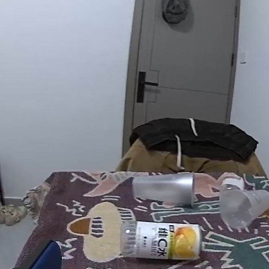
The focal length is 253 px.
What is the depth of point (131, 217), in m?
0.548
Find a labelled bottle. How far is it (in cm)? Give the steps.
Pixel: (161, 240)
Edges: (121, 238), (202, 243)
Apparent size = sqrt((202 - 121)^2 + (243 - 238)^2) = 81 px
Physical size ≈ 13.1 cm
Depth = focal length * physical size / apparent size = 253 * 13.1 / 81 = 40.9 cm
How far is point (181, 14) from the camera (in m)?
1.650
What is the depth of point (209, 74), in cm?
195.8
